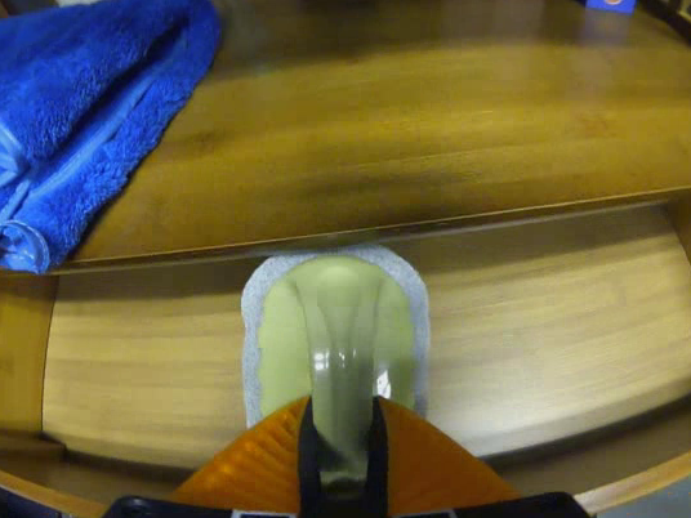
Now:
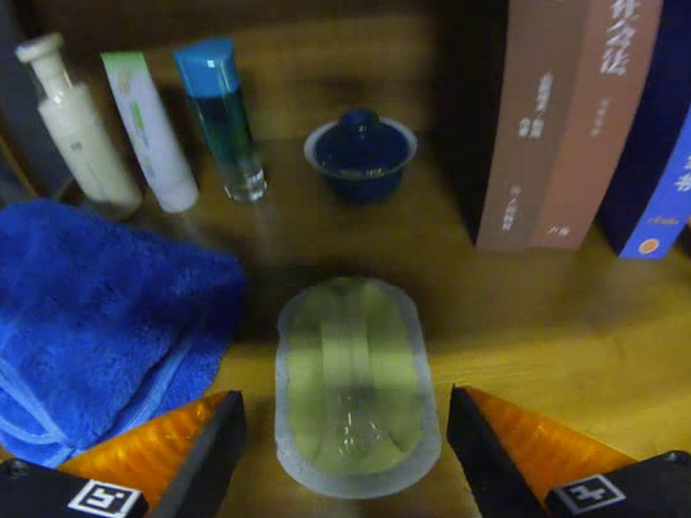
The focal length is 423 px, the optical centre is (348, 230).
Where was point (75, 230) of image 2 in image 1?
[58, 13]
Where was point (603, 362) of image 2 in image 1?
[593, 72]
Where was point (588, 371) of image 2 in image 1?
[579, 76]
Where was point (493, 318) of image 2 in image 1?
[468, 39]
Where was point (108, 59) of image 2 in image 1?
out of view
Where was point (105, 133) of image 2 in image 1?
out of view
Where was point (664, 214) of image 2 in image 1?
out of view
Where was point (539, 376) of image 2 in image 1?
[527, 75]
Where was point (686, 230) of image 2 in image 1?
out of view
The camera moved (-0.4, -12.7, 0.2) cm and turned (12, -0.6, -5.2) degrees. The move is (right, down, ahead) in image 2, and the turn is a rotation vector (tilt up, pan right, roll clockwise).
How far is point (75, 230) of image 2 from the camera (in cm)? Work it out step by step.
Same point in image 1: (58, 13)
Lens distortion: too large to triangulate
Estimated depth ≈ 21.0 cm
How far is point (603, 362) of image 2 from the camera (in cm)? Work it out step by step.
Same point in image 1: (593, 72)
Lens distortion: too large to triangulate
Estimated depth ≈ 19.1 cm
